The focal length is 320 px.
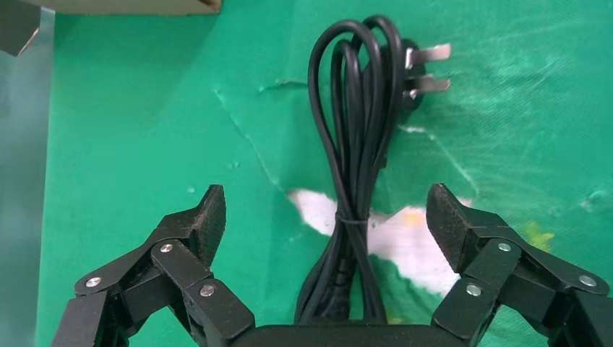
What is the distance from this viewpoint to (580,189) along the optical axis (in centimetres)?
15.8

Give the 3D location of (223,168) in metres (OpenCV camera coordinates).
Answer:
(-0.063, -0.007, 0.233)

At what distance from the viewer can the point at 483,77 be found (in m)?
0.169

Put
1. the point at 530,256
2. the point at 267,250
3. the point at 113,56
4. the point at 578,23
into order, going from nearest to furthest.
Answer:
the point at 530,256
the point at 578,23
the point at 267,250
the point at 113,56

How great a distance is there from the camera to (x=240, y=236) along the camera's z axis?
0.232 m

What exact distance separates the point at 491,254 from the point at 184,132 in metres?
0.220

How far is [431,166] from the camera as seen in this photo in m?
0.182

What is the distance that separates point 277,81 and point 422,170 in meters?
0.111

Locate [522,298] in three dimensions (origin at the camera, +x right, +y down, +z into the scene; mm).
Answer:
(69, 39, 100)

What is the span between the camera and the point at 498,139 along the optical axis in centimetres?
16.9

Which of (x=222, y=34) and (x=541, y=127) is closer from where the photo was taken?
(x=541, y=127)

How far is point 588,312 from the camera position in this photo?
8.1cm

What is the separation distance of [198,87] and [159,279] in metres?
0.173

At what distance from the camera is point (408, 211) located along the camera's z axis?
0.188 meters

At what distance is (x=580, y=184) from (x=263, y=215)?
183 mm

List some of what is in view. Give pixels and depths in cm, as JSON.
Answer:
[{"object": "pronged plug", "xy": [423, 71], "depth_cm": 17.4}]

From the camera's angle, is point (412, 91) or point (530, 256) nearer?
point (530, 256)

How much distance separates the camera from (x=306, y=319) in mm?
193
